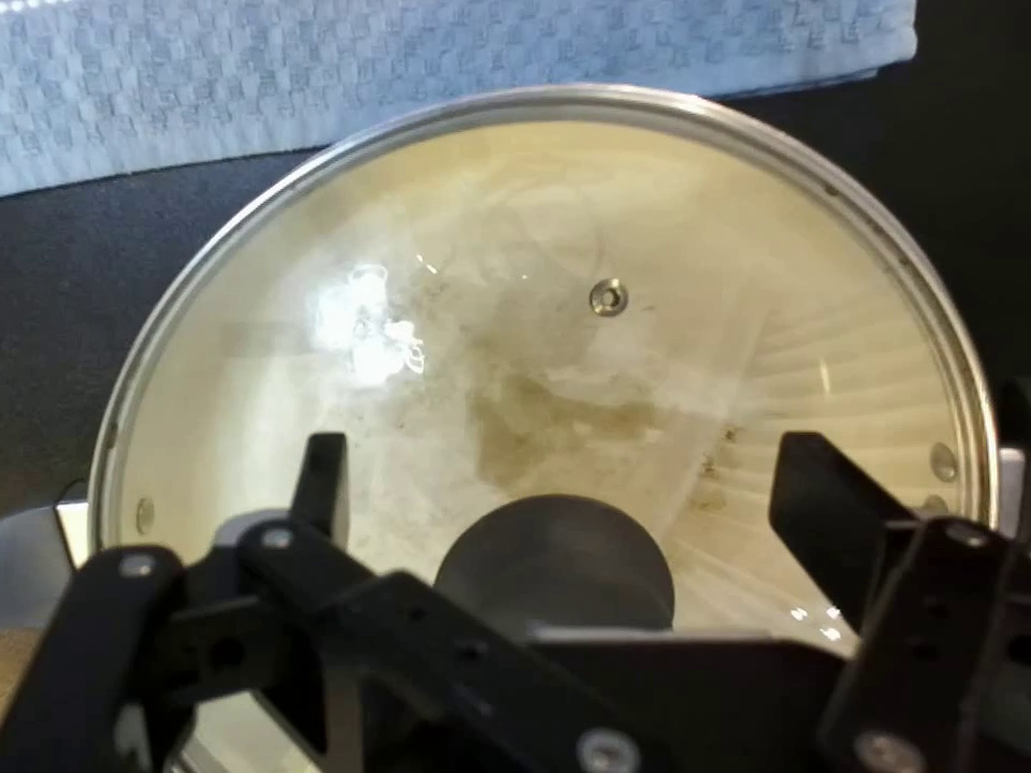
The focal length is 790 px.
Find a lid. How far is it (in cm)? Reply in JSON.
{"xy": [567, 288], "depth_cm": 28.2}
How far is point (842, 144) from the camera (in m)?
0.272
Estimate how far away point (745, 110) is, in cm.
26.9
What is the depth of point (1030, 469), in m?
0.243
